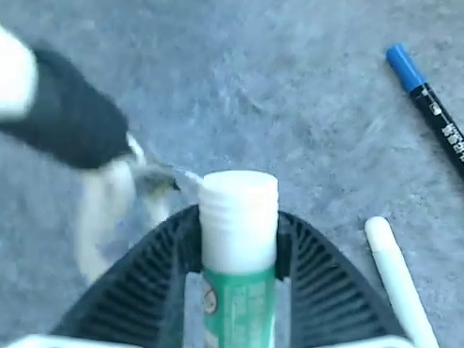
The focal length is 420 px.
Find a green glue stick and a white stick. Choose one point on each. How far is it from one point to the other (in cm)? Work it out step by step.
Green glue stick: pixel (238, 224), depth: about 10.9 cm
White stick: pixel (399, 290), depth: about 18.4 cm
Offset across the image: about 7.9 cm
Depth offset = 18.4 - 10.9 = 7.5 cm
Total distance = sqrt(offset across the image^2 + depth offset^2) = sqrt(7.9^2 + 7.5^2) = 10.9 cm
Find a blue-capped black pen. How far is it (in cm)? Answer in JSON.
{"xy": [460, 152], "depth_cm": 19.9}
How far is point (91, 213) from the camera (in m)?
0.20
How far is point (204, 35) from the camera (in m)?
0.23
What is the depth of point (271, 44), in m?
0.23
